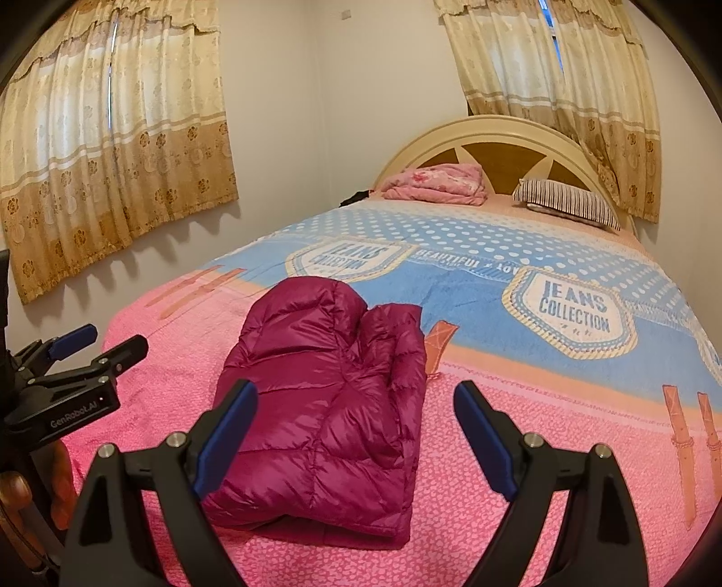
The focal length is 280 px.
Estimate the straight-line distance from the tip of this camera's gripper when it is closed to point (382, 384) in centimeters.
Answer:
11.7

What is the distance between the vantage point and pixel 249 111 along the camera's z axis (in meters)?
1.38

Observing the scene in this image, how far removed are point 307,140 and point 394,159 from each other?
27.73 inches

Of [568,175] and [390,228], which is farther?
[568,175]

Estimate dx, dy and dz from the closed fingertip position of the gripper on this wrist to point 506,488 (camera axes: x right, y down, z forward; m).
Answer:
(0.043, 0.015, -0.072)

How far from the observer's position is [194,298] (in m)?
0.58

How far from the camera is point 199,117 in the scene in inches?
43.08

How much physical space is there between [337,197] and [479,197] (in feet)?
4.22

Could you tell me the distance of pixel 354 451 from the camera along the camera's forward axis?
0.18m

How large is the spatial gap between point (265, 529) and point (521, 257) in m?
0.77

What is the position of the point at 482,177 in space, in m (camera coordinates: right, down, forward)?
(0.792, -0.799, 1.426)

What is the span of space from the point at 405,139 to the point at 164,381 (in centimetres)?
193.1

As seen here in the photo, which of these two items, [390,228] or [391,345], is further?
[390,228]

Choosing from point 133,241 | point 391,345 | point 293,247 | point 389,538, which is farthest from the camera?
point 133,241

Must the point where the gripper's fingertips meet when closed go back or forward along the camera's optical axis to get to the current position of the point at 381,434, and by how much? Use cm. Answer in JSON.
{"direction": "forward", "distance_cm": 6.1}

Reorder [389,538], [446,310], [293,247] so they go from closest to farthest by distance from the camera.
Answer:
1. [389,538]
2. [446,310]
3. [293,247]

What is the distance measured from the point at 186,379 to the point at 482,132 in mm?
1819

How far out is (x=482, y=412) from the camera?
8.4 centimetres

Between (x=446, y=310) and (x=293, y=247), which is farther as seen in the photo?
(x=293, y=247)

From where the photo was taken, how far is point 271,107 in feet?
4.89

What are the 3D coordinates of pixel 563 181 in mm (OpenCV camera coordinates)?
(1220, -734, 1130)

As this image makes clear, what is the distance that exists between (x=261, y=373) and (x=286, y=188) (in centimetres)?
188.4

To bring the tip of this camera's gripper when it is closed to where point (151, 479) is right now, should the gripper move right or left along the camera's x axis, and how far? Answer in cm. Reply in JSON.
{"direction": "left", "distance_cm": 6.1}

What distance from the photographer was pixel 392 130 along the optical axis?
1654 mm

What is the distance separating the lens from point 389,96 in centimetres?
152.4

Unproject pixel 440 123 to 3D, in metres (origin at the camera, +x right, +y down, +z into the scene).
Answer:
(0.566, -1.197, 1.444)

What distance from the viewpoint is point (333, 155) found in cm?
202.3
